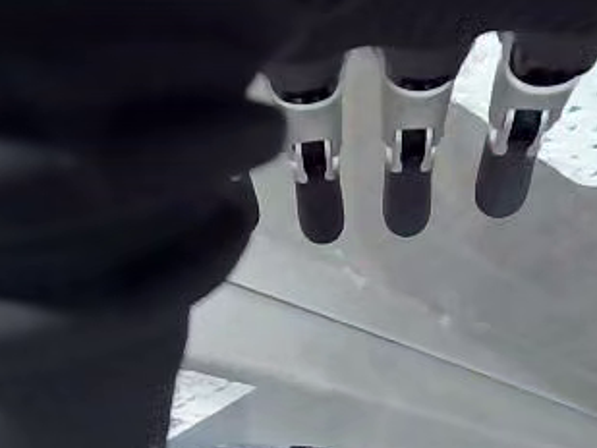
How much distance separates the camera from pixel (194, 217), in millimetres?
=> It's 62 mm away.
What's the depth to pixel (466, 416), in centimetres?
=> I'd estimate 27.5 cm.
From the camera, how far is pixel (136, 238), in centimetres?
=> It's roughly 5.8 cm from the lens.
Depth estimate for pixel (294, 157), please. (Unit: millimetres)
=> Close to 159 mm.
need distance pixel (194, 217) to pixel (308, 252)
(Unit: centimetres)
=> The distance is about 17.9 cm.
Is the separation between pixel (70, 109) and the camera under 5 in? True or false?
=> true
